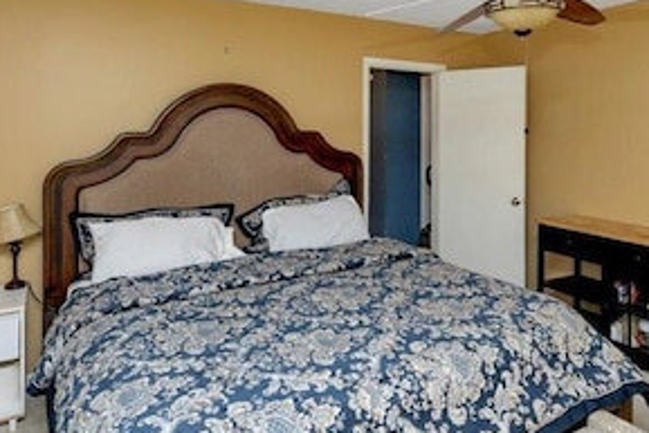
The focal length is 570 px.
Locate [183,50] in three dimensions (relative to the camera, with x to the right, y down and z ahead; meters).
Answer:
(-0.89, -1.08, 3.55)

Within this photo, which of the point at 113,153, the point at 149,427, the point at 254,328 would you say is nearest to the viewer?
the point at 149,427

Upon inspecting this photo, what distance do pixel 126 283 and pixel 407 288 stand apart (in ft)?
4.44

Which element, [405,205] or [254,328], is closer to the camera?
[254,328]

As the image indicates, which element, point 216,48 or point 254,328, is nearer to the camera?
point 254,328

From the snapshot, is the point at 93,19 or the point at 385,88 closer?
the point at 93,19

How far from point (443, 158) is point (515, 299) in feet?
7.76

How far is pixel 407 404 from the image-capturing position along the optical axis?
193 cm

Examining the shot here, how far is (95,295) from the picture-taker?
283cm

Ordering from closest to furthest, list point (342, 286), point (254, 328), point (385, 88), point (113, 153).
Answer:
point (254, 328)
point (342, 286)
point (113, 153)
point (385, 88)

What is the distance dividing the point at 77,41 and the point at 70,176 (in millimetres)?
772

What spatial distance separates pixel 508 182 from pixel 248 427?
122 inches

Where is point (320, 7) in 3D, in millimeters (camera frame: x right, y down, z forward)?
(-27, -1513, 3867)

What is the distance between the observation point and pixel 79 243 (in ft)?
10.7

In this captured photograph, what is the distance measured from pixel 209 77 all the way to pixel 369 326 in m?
2.12

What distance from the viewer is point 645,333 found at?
342 centimetres

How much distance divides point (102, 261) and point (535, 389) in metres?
2.16

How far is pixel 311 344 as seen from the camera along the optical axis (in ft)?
7.08

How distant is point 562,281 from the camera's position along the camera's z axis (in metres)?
3.87

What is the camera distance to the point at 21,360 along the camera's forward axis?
9.71 feet

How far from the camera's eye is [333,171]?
13.5 feet

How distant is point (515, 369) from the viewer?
2175mm

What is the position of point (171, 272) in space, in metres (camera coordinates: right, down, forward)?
(-0.76, 0.25, 3.05)
